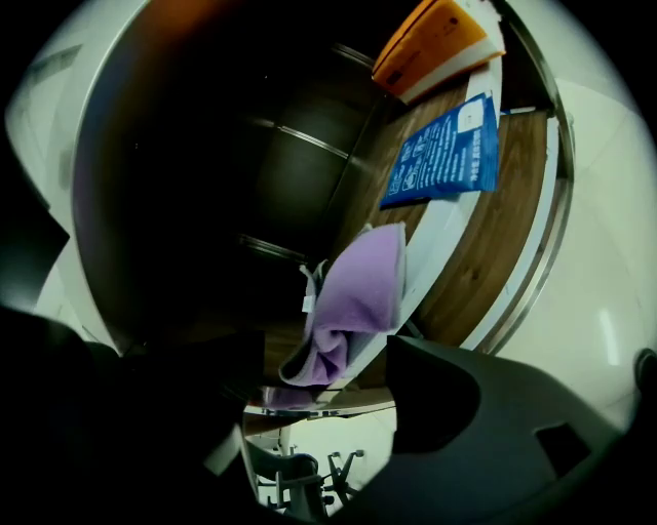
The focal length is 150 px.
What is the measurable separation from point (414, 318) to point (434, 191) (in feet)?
1.324

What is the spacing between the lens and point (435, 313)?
337 mm

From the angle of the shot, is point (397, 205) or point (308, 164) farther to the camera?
point (308, 164)

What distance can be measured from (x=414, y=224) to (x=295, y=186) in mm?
402

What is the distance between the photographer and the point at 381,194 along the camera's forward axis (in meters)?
0.185

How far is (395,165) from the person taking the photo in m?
0.151

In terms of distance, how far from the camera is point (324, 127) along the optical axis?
1.226ft

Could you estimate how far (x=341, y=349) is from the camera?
5.10 inches

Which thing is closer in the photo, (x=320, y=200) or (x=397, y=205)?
(x=397, y=205)

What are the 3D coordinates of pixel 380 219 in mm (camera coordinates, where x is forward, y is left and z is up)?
(172, -62, 48)

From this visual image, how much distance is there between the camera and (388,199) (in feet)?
0.495

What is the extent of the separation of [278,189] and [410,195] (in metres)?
0.405

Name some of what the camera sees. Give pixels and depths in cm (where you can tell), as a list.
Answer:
- crumpled purple cloth [353,296]
- blue packet [442,154]: 8.7 cm
- orange box [436,42]

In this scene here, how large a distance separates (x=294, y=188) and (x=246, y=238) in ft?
0.710

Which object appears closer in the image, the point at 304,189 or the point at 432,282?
the point at 432,282

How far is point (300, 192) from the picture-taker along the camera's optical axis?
0.438 m

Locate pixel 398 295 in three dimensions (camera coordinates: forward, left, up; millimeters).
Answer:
(102, -50, -24)

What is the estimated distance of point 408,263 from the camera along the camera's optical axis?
0.357ft
